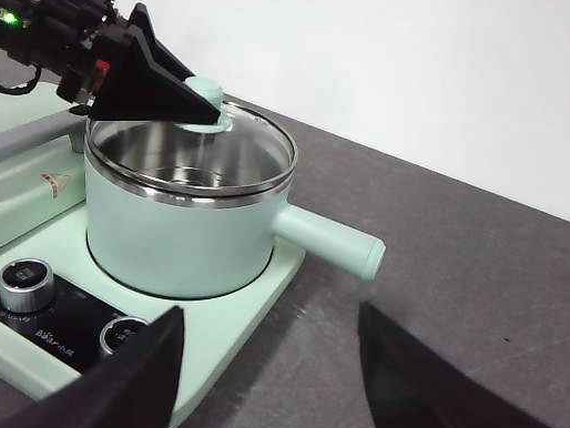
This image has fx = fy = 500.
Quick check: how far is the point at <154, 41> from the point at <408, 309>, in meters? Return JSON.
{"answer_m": 0.329}
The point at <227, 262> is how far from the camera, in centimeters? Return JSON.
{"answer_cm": 35.5}
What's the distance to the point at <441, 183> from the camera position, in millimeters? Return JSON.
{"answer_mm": 707}
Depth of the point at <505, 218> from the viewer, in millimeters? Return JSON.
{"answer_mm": 662}
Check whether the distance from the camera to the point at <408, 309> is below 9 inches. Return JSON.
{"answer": false}
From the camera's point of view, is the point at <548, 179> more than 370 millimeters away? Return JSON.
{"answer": true}
